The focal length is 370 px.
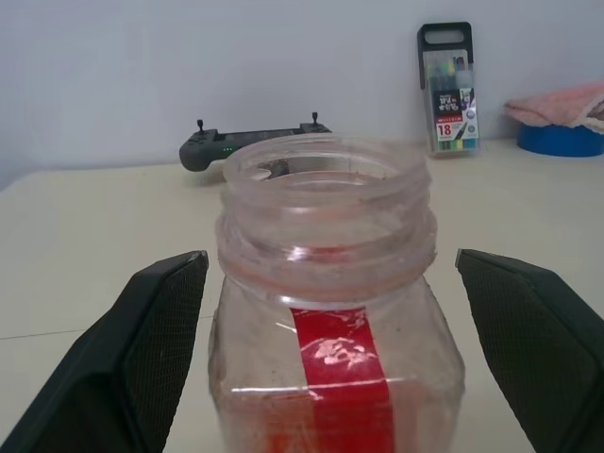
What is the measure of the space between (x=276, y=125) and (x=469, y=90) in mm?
293

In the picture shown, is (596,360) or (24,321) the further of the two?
(24,321)

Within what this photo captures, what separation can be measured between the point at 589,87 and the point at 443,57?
0.204 meters

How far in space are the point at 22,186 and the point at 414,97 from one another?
60.4 centimetres

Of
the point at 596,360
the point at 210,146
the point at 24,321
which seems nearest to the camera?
the point at 596,360

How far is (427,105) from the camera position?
0.553m

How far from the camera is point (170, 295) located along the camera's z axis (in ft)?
0.246

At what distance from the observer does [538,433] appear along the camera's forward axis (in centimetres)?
6.9

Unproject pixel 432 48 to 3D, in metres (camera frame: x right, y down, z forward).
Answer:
(0.197, -0.271, 0.553)

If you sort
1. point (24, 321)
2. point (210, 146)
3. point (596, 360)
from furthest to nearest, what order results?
1. point (210, 146)
2. point (24, 321)
3. point (596, 360)

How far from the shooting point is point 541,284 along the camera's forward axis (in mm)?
72

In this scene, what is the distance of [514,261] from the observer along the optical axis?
0.084 m

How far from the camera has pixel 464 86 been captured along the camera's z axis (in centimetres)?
54.7

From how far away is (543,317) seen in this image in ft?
0.218

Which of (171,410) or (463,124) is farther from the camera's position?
(463,124)

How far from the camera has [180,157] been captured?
1.524ft

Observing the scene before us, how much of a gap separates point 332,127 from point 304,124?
0.273 ft

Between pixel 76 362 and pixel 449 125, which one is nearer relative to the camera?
pixel 76 362

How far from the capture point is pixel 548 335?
2.57 inches

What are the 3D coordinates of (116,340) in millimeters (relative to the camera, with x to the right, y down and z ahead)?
(-30, 18, 60)

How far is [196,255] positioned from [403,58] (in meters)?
0.580

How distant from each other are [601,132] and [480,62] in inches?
7.84

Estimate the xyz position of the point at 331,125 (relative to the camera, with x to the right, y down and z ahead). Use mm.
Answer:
(49, -167, 602)
